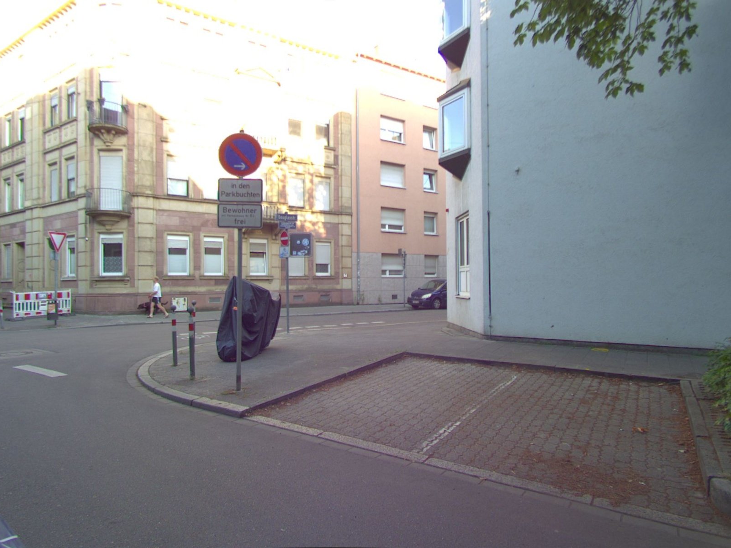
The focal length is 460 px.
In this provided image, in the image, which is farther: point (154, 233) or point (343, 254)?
point (343, 254)

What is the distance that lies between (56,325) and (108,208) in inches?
222

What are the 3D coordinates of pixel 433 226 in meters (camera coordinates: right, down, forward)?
(4.45, -3.07, 30.57)

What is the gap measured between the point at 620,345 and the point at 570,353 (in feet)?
3.89

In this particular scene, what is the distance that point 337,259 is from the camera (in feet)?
84.1

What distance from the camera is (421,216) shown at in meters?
29.4

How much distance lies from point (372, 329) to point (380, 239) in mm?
13864

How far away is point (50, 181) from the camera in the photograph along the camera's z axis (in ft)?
69.8

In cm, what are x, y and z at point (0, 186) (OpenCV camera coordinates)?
(-2047, -480, 2420)

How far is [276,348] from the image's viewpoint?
9.84m

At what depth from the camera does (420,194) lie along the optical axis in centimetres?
2943

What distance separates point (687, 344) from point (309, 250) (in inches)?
335

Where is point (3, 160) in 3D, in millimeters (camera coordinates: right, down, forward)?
(-20127, -6139, 23992)

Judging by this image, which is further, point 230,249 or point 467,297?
point 230,249

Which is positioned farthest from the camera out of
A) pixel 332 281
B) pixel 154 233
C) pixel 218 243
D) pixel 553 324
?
pixel 332 281

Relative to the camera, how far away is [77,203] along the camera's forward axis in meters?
19.5

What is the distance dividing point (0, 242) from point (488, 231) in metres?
26.9

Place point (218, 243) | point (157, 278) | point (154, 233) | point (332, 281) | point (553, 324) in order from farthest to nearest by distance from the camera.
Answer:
point (332, 281) > point (218, 243) > point (154, 233) > point (157, 278) > point (553, 324)

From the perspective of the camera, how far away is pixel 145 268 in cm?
1938

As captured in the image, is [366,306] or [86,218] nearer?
[86,218]

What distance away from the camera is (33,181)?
21679 mm

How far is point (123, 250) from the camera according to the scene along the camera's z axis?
19.1m

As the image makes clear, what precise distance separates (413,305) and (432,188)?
30.2 feet
